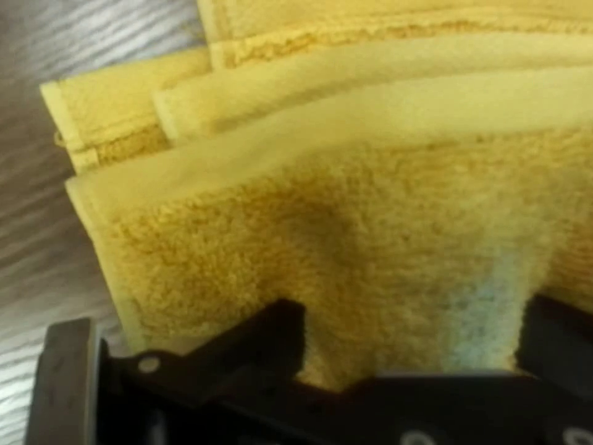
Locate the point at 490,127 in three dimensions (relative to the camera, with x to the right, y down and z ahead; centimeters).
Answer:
(5.1, -2.5, 11.8)

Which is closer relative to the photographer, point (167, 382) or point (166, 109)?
point (167, 382)

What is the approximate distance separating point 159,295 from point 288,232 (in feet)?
0.14

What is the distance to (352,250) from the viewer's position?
128 millimetres

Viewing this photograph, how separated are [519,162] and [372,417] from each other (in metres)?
0.08

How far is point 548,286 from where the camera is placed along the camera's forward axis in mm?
131

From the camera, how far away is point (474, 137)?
4.68 inches

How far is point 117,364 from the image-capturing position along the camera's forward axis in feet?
0.33

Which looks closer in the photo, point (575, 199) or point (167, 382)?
point (167, 382)

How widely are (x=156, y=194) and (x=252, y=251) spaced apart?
0.03m

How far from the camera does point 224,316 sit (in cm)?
13.6

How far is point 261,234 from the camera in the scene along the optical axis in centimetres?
13.0

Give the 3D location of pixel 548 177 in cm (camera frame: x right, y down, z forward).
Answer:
(6.9, -1.2, 12.1)

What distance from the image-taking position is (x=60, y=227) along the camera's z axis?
135mm

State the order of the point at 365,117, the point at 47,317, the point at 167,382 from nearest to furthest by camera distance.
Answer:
the point at 167,382
the point at 365,117
the point at 47,317

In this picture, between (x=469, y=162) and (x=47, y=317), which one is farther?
(x=47, y=317)

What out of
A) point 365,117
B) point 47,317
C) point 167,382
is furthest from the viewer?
point 47,317

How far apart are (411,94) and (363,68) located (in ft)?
0.05

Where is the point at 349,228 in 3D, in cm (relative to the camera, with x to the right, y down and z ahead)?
(1.5, 0.2, 12.5)

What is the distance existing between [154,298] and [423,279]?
0.257 feet

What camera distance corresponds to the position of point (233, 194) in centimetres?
12.6

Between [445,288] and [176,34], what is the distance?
102 millimetres

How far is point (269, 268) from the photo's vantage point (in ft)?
0.44
